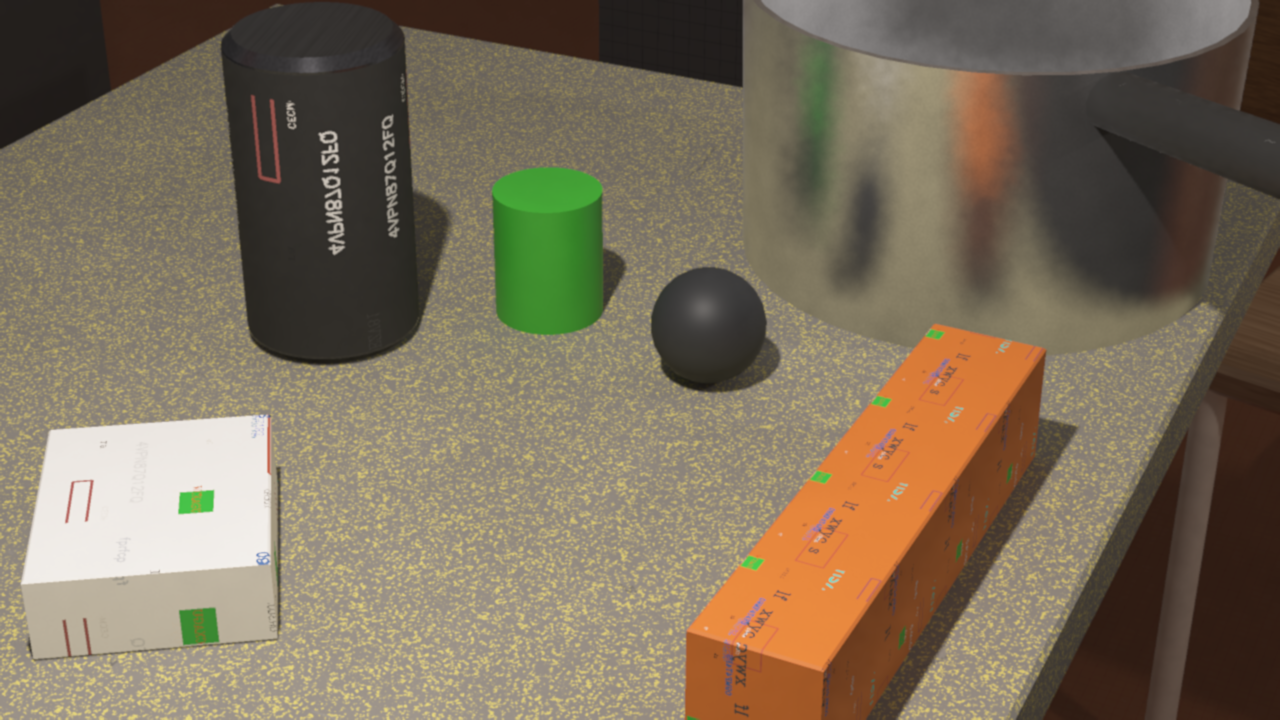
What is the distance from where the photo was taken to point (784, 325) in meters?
0.823

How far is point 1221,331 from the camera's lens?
0.837 metres

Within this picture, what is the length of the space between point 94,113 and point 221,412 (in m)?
0.303

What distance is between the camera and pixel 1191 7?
0.875 meters

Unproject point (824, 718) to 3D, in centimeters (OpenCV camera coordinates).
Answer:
(5.0, 9.7, 57.0)

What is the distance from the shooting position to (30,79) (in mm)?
1177

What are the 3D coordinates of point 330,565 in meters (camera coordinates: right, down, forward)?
(-0.100, 0.066, 0.678)

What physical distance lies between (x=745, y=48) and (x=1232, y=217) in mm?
236

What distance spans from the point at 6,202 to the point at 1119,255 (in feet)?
1.559

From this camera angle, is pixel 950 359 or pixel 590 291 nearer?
pixel 950 359

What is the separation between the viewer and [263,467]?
67.5 centimetres

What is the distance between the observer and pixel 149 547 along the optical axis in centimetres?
63.5

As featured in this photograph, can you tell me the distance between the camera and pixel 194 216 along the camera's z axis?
908 mm

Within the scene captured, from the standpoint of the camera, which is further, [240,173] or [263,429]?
[240,173]

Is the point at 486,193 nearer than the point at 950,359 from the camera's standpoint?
No

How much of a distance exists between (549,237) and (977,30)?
255 millimetres

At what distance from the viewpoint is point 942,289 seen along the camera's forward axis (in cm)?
79.1
